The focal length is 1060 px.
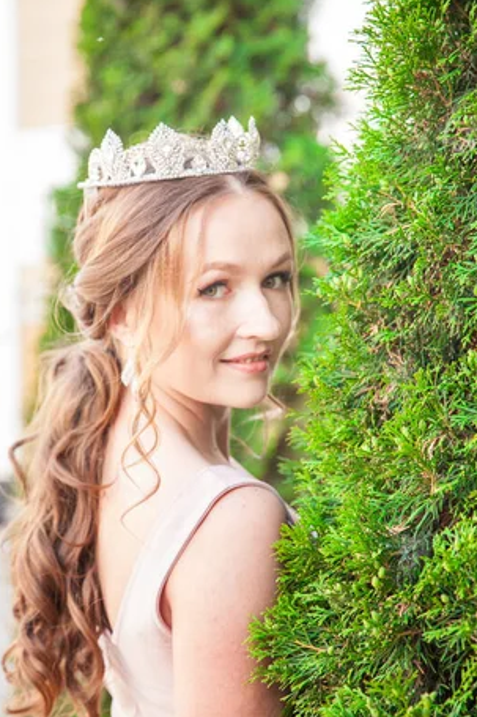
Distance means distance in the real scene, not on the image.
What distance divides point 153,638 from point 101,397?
20.0 inches

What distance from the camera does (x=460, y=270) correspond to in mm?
1310

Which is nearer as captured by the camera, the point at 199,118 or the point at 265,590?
the point at 265,590

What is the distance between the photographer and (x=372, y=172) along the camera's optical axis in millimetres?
1441

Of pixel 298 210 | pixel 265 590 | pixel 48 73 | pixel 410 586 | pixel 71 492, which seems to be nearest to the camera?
pixel 410 586

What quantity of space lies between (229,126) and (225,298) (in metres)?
0.35

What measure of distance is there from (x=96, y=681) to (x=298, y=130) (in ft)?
7.76

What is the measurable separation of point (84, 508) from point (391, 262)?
0.87m

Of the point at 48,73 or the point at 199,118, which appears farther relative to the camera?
the point at 48,73

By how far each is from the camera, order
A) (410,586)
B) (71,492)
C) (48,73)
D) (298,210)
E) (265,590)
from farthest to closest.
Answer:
(48,73) > (298,210) > (71,492) > (265,590) > (410,586)

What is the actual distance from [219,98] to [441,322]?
109 inches

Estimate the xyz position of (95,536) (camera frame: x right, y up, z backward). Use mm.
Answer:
(-273, -339, -2010)

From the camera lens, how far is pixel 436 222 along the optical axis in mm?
1336

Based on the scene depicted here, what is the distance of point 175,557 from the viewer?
5.44 feet

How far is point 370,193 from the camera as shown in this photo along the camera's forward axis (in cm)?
144

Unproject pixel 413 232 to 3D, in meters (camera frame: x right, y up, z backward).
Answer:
(0.22, 0.16, -1.35)

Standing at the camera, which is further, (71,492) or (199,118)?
(199,118)

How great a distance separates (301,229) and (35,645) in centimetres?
200

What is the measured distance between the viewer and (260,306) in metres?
1.73

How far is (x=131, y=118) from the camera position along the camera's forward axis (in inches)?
155

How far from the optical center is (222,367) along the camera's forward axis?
5.82 ft

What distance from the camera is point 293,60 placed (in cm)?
388

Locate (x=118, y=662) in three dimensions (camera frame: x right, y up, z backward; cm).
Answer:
(-22, -55, -191)
